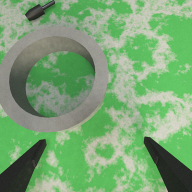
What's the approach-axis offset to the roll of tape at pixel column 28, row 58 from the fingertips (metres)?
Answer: Roughly 0.044 metres.
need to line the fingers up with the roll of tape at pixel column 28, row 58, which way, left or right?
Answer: Confirmed: left.
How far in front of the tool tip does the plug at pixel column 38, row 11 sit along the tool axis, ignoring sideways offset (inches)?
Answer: The plug at pixel column 38, row 11 is 3.3 inches ahead.
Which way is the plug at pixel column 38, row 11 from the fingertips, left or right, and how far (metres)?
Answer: I'd say 0.065 metres left.
